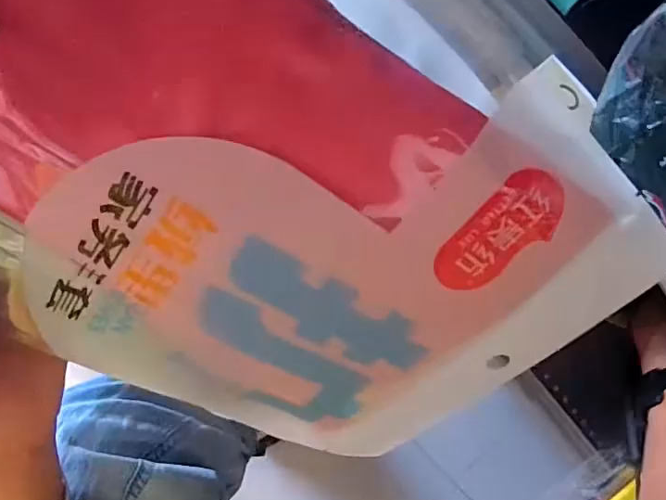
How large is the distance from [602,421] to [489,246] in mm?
440

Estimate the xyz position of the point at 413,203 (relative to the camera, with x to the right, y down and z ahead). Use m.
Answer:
(0.022, -0.013, 0.158)

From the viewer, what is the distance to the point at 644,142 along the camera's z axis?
0.189m

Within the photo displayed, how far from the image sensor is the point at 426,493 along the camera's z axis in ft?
2.147

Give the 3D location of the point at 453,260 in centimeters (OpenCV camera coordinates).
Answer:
(3.7, 0.3, 17.1)

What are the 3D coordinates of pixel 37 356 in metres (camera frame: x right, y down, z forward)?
(-0.097, 0.032, 0.166)

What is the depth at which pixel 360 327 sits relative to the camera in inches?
7.14

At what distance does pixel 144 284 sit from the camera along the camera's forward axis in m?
0.157

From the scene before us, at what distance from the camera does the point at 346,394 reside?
20.1cm

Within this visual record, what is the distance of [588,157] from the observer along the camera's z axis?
161 mm

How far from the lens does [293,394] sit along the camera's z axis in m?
0.197

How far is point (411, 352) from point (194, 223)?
8.9 centimetres

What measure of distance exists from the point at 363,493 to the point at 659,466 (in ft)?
1.323

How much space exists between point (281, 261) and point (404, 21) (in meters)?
0.082

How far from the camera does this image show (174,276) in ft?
0.511

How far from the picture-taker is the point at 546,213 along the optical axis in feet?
0.548
